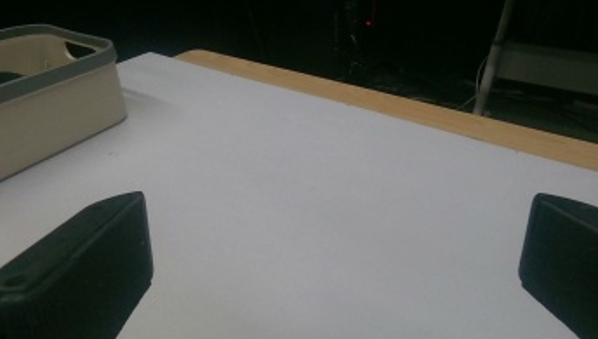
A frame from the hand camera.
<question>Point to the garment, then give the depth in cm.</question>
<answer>can't see any garment</answer>
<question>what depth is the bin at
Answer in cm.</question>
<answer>35.5 cm</answer>
